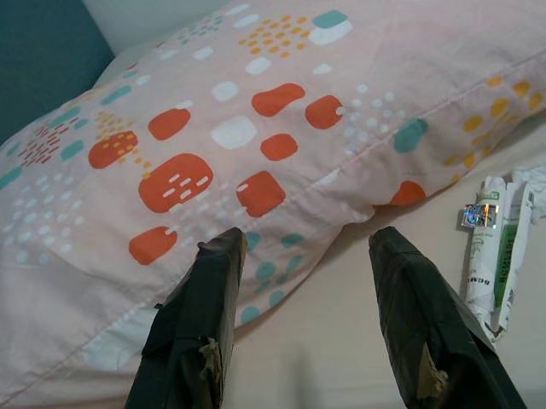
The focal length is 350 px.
Is the gap between the camera and the surface at (289, 221) smaller than 5 inches? -> No.
Tell me the distance from the viewpoint to the surface at (348, 193). -> 9.0 inches.
Would you say the surface at (252, 395) lies more than 20 inches from where the camera is? -> No.
I want to know how far the surface at (72, 363) is from the camera. -> 7.6 inches.
Depth reading at the surface at (61, 206)? -> 8.6 inches.
How far does the camera sit from the surface at (88, 123)? -> 10.2 inches.
